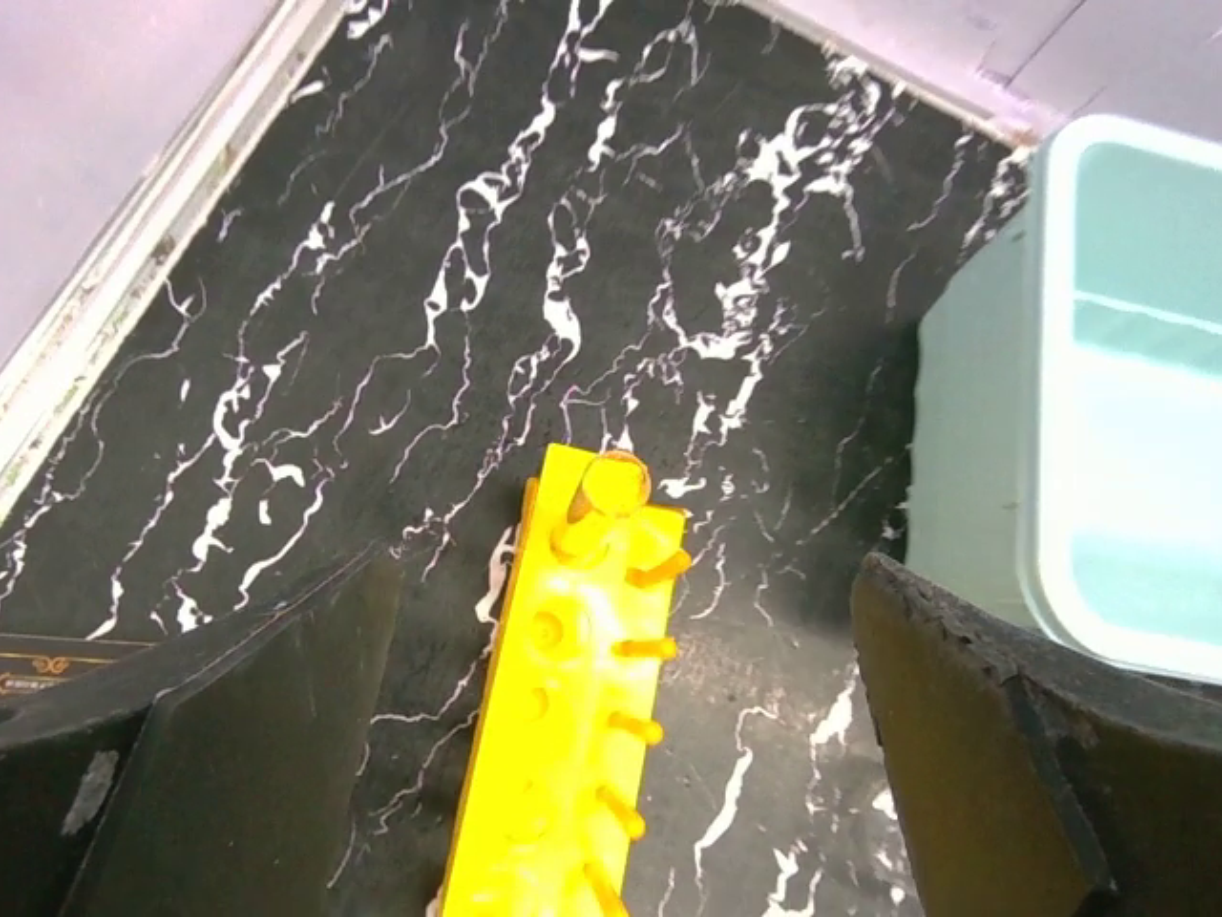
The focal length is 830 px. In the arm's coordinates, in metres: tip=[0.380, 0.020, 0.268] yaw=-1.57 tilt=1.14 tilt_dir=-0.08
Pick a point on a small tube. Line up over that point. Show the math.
Small tube: at (610, 484)
Going straight down, the gripper lands at: (539, 621)
Offset right in the picture ~ 0.024 m
Offset up in the picture ~ 0.051 m
Picture right, in the arm's axes = (cos(yaw), sin(yaw)) = (cos(-1.57), sin(-1.57)) = (0.001, -1.000)
Picture up, in the arm's axes = (-sin(yaw), cos(yaw)) = (1.000, 0.001)
Move = offset right * picture right + offset up * picture up = 0.024 * (0.001, -1.000) + 0.051 * (1.000, 0.001) = (0.051, -0.024) m
Goal = tip + move = (0.380, 0.020) + (0.051, -0.024) = (0.431, -0.004) m
Length of the move = sqrt(0.051**2 + (-0.024)**2) = 0.056 m
Already lined up (within 0.02 m)? 0.056 >= 0.02, so no
